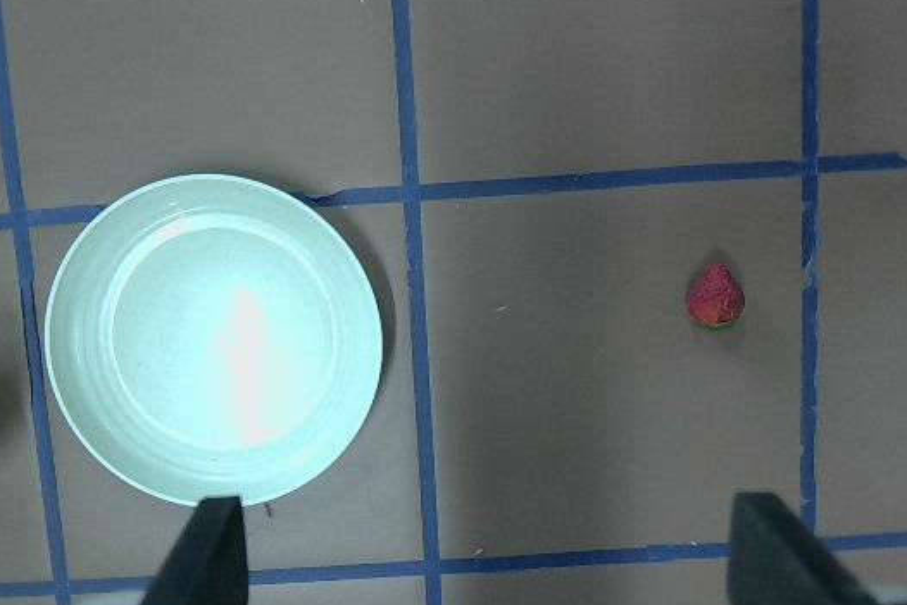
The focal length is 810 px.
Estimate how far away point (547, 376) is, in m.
0.496
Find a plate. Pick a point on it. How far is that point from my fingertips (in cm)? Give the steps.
Where the fingertips would meet: pixel (486, 512), depth: about 15.9 cm
Plate: pixel (216, 336), depth: about 48.9 cm
Forward = object depth - fingertip depth = 48.9 - 15.9 = 33.0 cm
Right of the fingertips: about -14.0 cm
Down from the fingertips: about -2.6 cm
Straight-line distance = sqrt(forward^2 + right^2 + down^2) = sqrt(33.0^2 + (-14.0)^2 + (-2.6)^2) = 35.9 cm
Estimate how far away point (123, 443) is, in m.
0.487
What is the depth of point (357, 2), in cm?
47.0
